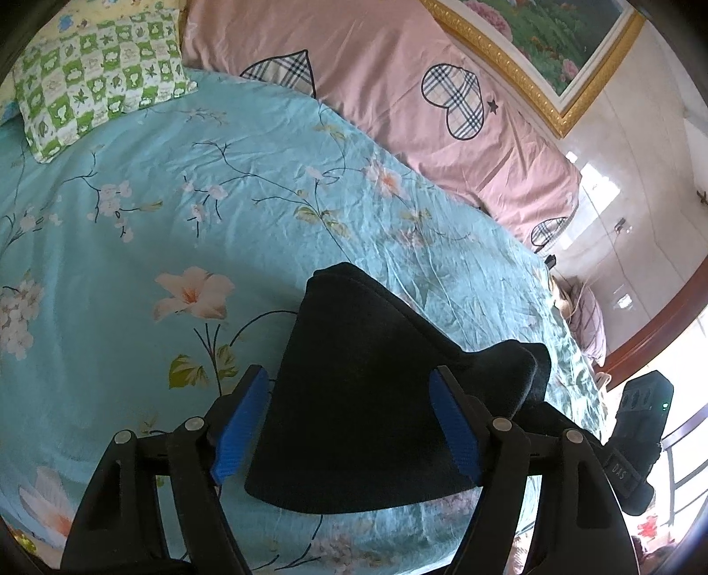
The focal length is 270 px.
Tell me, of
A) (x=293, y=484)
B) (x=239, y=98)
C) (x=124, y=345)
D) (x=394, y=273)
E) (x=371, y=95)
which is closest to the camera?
(x=293, y=484)

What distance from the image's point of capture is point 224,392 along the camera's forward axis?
16.6 cm

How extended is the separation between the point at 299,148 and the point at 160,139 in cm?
23.2

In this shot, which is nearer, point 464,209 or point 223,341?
point 223,341

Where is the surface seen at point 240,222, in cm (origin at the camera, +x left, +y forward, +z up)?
(11.4, 26.5, 7.9)

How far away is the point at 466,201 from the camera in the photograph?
658 mm

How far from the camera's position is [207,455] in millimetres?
61

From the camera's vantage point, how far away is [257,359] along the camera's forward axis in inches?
7.69

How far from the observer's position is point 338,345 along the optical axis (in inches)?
6.79

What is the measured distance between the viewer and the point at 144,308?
0.533ft

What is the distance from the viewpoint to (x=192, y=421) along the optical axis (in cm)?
7.0

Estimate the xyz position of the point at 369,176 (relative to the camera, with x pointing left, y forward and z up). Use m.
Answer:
(-0.041, 0.479, 0.228)

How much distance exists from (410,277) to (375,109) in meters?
0.403

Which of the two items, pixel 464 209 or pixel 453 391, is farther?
pixel 464 209

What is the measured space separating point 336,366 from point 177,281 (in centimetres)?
14.6

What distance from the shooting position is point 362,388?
161mm

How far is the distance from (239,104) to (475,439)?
0.572 meters
